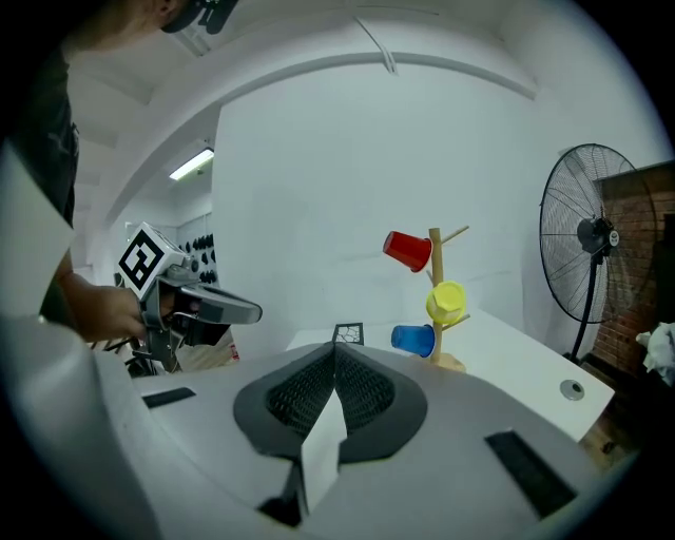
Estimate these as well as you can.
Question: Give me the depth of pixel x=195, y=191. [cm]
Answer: Around 257.8 centimeters

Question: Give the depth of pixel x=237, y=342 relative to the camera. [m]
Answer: Around 0.726 meters

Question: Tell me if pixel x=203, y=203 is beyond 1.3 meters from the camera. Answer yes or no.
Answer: Yes

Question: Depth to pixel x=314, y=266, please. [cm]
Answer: Around 63.4 centimeters

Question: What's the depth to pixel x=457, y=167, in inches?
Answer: Around 20.4 inches

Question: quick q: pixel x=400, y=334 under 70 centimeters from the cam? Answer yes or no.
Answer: Yes

